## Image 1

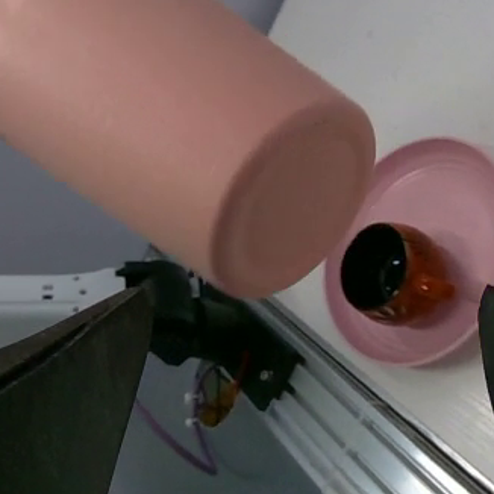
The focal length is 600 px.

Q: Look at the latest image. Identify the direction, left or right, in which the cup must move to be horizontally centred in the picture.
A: Left
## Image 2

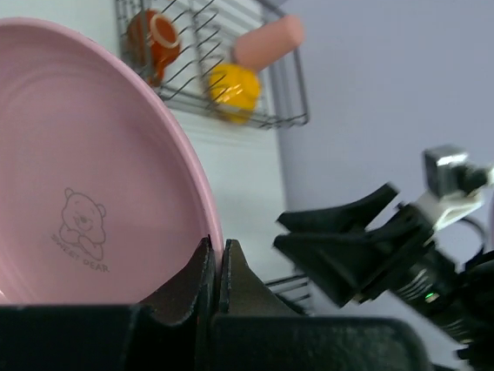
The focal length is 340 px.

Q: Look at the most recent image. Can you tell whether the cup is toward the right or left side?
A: Left
